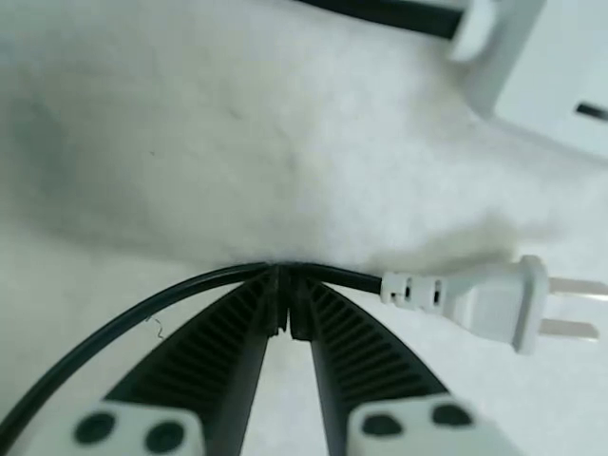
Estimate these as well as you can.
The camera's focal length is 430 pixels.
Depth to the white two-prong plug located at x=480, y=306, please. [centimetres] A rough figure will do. Roughly 13 centimetres.
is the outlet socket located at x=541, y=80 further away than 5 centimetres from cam Yes.
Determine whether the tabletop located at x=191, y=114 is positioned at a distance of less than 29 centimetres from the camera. Yes.
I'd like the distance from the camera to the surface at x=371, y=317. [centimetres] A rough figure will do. Roughly 11 centimetres.
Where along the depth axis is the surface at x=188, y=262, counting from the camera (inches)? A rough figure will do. Roughly 6 inches.
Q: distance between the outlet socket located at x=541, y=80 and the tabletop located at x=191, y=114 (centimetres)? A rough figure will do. Roughly 9 centimetres.
